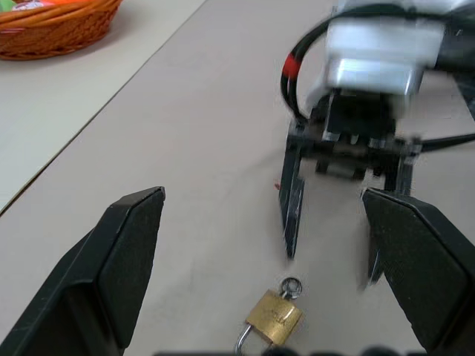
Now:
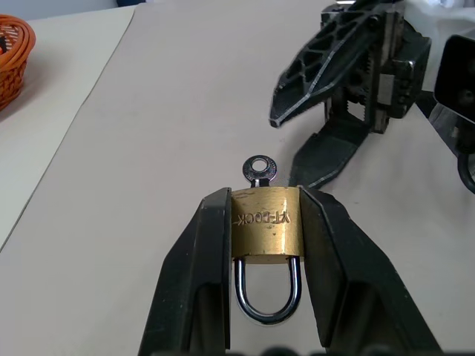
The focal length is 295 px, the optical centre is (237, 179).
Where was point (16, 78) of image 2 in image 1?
[106, 21]
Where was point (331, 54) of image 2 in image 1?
moved
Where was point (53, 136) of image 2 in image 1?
[123, 70]
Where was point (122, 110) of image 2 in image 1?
[182, 60]
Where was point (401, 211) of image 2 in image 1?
hidden
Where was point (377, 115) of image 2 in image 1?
moved
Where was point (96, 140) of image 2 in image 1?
[155, 78]
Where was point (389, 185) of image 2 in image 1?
hidden
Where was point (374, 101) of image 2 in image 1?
moved
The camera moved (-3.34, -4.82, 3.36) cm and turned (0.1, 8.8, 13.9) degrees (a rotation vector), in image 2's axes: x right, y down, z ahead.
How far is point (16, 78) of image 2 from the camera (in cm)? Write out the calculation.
In image 1: (106, 21)
Lens distortion: too large to triangulate
Depth by eye ≈ 37.0 cm
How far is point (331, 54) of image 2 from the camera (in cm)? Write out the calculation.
In image 1: it moved, so can't triangulate
Depth by eye ≈ 12.6 cm
